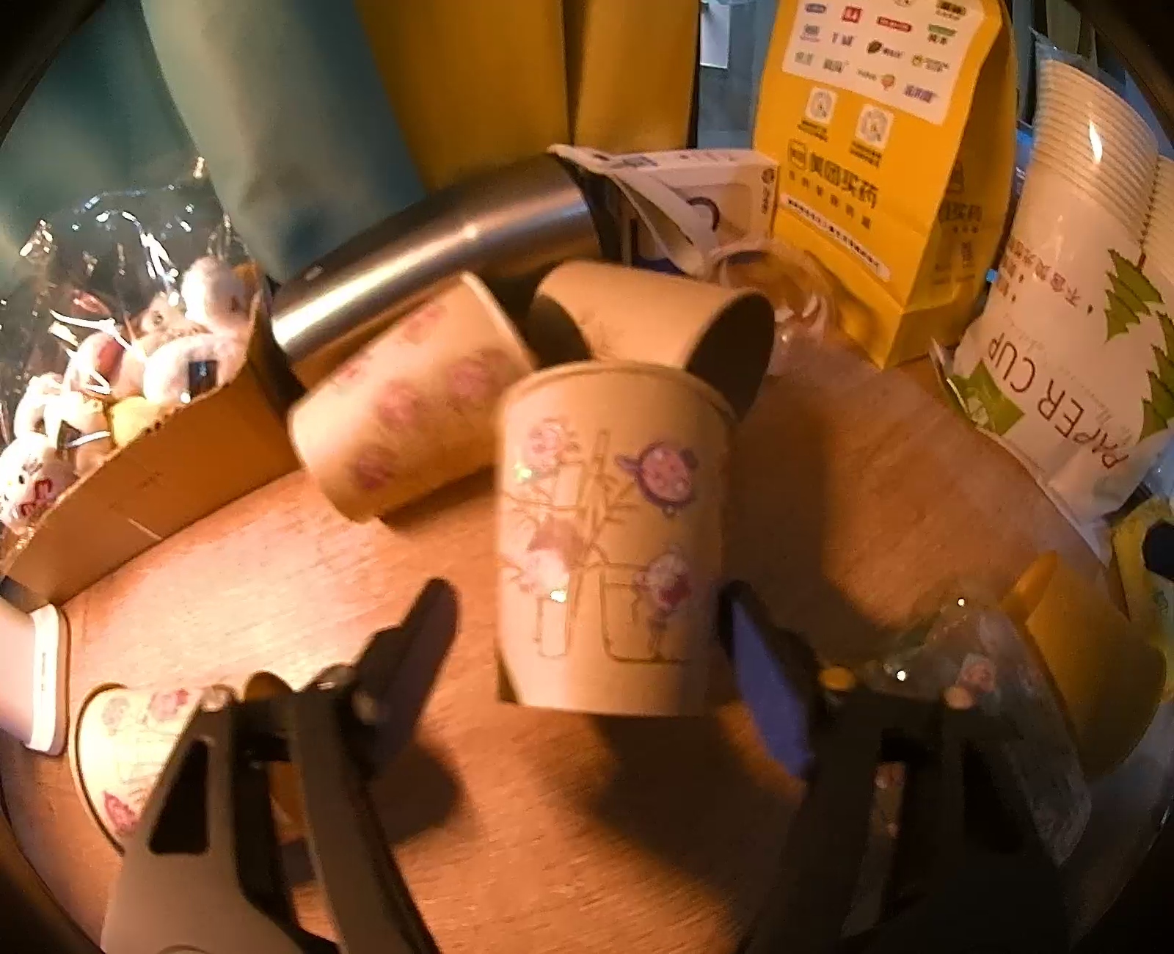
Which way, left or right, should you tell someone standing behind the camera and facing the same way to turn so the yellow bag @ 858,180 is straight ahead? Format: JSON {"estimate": "right"}
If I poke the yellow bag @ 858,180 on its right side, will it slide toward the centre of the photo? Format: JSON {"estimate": "yes"}
